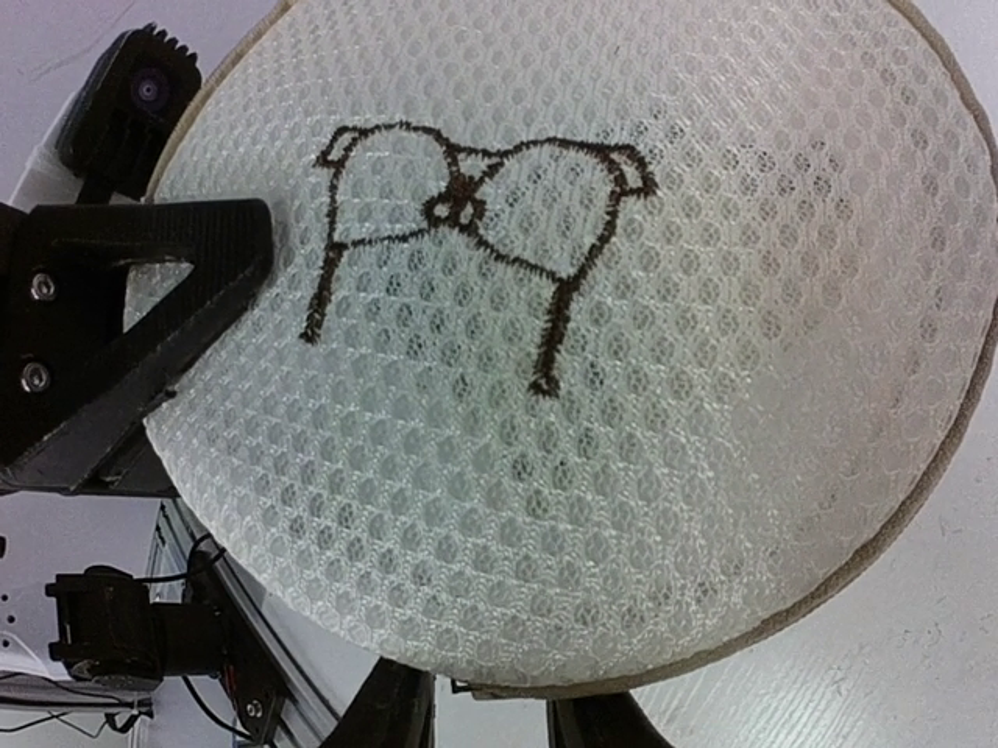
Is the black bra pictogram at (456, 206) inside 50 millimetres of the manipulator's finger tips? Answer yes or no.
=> No
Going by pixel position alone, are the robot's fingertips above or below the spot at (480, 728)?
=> Above
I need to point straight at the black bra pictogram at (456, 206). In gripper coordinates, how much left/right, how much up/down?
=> Left 5 millimetres and up 76 millimetres
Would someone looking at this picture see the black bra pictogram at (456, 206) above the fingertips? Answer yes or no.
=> Yes
